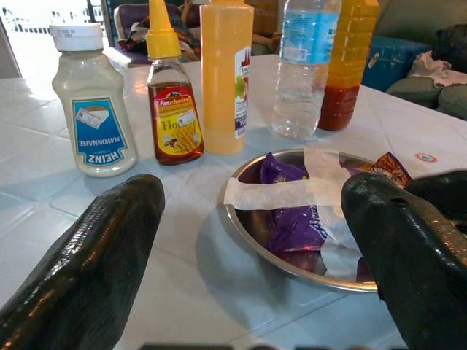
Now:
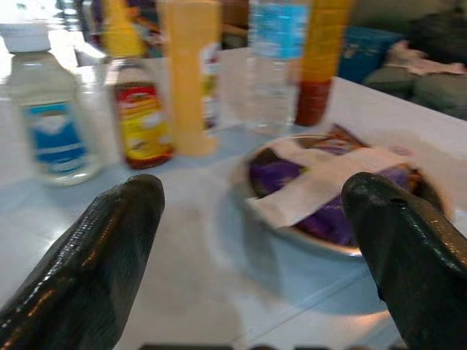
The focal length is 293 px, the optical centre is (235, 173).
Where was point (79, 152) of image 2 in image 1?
[117, 146]
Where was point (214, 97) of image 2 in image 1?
[245, 99]
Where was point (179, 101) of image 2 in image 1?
[211, 102]
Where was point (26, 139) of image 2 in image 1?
[71, 131]
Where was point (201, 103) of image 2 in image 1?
[234, 104]
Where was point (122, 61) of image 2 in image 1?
[161, 62]
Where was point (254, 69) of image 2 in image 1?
[282, 74]
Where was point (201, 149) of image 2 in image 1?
[229, 149]
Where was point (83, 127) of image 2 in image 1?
[122, 123]
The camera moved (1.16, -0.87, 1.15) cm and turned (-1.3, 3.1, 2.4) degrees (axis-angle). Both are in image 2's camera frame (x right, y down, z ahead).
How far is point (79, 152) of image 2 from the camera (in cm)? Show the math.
In image 1: (117, 146)
Lens distortion: small
Without the rotation = (117, 146) rotated by (1.3, -3.1, -2.4) degrees = (97, 144)
Disparity in x = 97 - 79 = 18 px
Pixels from centre = 97 - 235 = -138 px
Depth = (focal length * move right - pixels from centre * move ahead) / disparity = (293 * 1.16 - (-138) * 1.15) / 18 = (339.88 - (-158.7)) / 18 = 498.58 / 18 = 27.7 cm
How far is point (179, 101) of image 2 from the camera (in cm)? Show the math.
In image 1: (211, 102)
Lens distortion: small
Without the rotation = (211, 102) rotated by (1.3, -3.1, -2.4) degrees = (192, 96)
Disparity in x = 192 - 179 = 13 px
Pixels from centre = 192 - 235 = -43 px
Depth = (focal length * move right - pixels from centre * move ahead) / disparity = (293 * 1.16 - (-43) * 1.15) / 13 = (339.88 - (-49.45)) / 13 = 389.33 / 13 = 29.9 cm
